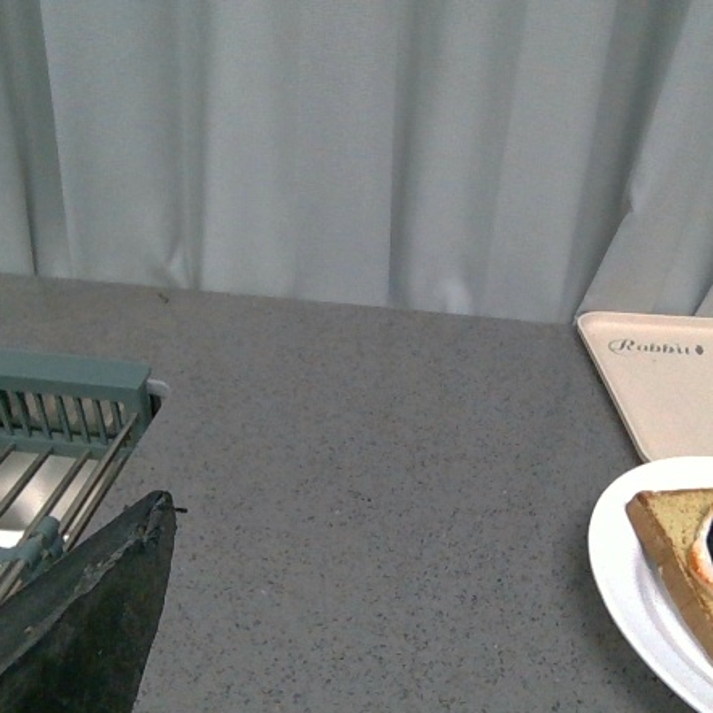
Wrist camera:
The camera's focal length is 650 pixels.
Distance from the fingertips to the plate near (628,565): 0.32 m.
